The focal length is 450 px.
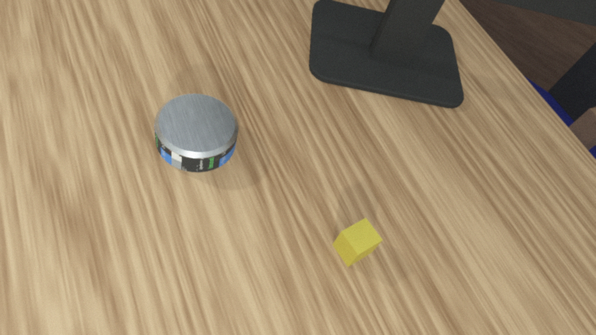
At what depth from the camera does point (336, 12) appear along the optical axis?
662 mm

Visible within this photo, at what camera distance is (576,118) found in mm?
2181

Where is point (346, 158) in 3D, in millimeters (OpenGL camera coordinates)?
(56, 10, -527)

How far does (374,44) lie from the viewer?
606 millimetres

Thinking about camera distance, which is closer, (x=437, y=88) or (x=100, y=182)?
(x=100, y=182)

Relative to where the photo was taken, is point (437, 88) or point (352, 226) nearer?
point (352, 226)

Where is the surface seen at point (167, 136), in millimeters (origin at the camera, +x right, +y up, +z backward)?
(-129, 31, -447)

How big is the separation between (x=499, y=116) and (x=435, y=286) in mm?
292

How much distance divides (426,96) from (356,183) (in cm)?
18.2

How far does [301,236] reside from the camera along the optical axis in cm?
45.8

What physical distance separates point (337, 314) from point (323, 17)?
41.9 centimetres

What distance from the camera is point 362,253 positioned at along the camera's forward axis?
435 millimetres

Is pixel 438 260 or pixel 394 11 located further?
pixel 394 11

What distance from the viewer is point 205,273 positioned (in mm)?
415

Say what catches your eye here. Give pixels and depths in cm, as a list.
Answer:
- can (195,132): 45.7 cm
- block (356,242): 43.2 cm
- monitor (396,43): 59.6 cm

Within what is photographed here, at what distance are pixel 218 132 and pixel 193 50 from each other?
0.161 meters

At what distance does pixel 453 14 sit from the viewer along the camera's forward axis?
0.747 metres

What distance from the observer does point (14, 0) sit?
0.549 m
